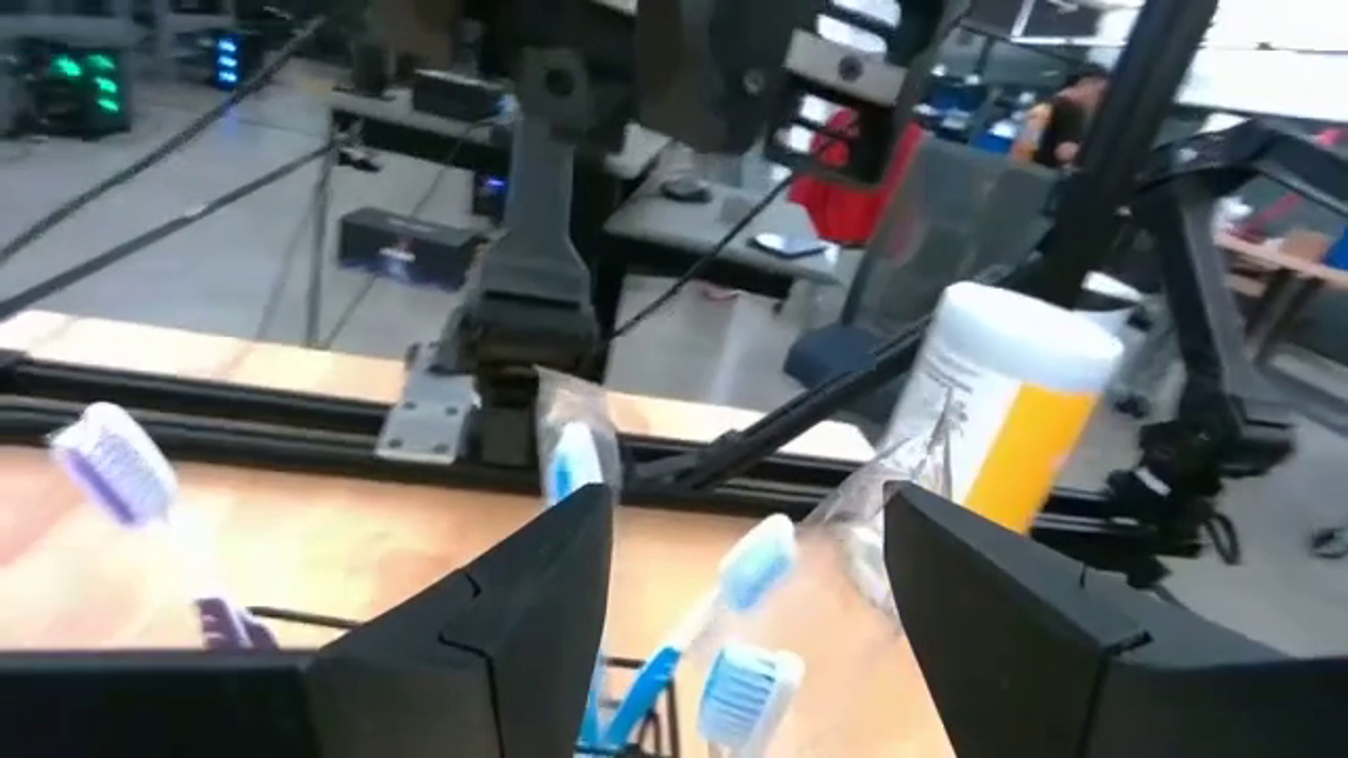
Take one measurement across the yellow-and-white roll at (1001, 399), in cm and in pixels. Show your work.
Real size ≈ 10.0 cm
Edges: (920, 359), (1076, 437)
Size in the image = √((1076 - 920)² + (437 - 359)²) = 174 px
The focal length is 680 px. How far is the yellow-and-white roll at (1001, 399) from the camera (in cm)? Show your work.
Depth = focal length × real size / size in the image = 680 × 10.0 / 174 = 39.1 cm
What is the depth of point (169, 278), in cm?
249.9
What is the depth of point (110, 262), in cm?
250.2
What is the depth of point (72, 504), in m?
0.38
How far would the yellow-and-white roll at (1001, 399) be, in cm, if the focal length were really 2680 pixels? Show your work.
Depth = focal length × real size / size in the image = 2680 × 10.0 / 174 = 154.0 cm
